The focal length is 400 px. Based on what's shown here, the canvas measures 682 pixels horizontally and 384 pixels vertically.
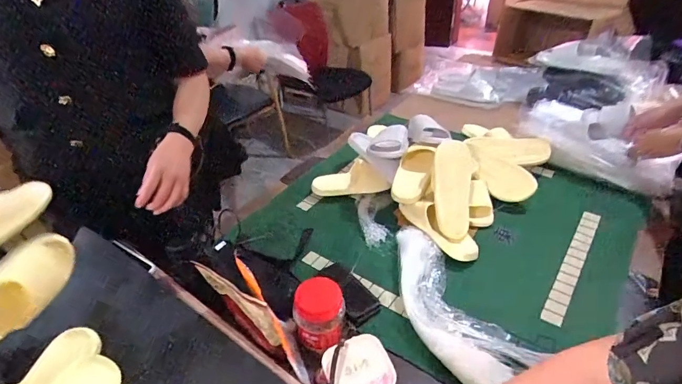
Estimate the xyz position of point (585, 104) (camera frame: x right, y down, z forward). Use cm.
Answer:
(83.8, -30.0, 138.6)

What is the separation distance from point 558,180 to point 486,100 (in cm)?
59.4

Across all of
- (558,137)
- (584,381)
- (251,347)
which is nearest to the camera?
(584,381)

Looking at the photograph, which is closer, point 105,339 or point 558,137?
point 105,339

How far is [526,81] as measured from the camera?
1.66 meters

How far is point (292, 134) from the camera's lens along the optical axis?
2.83 meters

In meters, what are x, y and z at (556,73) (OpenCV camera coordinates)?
(0.805, -0.442, 1.510)

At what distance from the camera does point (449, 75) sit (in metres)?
1.73

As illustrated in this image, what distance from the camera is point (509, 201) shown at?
3.618 ft

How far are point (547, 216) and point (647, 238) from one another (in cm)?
24.4

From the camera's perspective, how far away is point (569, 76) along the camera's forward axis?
1410mm

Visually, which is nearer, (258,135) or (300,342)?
(300,342)

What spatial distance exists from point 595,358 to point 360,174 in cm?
84.3

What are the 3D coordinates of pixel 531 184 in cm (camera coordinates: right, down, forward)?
(52.5, -2.0, 111.4)

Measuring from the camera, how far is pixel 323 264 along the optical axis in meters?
0.99

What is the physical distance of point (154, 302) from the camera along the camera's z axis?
2.562ft

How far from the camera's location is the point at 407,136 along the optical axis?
1222 millimetres

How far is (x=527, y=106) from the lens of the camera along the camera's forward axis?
1.55 metres

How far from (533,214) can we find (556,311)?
32.4 cm

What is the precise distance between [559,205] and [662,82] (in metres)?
0.81

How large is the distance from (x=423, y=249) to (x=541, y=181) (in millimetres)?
441

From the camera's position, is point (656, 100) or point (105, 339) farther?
point (656, 100)

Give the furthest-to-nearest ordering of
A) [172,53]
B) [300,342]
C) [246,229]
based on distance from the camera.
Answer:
[246,229] → [172,53] → [300,342]
